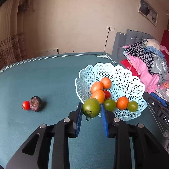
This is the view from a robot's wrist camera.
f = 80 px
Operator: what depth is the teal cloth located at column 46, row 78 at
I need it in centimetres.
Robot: 29 cm
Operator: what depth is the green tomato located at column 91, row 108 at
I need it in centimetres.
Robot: 11 cm
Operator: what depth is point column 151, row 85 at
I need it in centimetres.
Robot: 85 cm
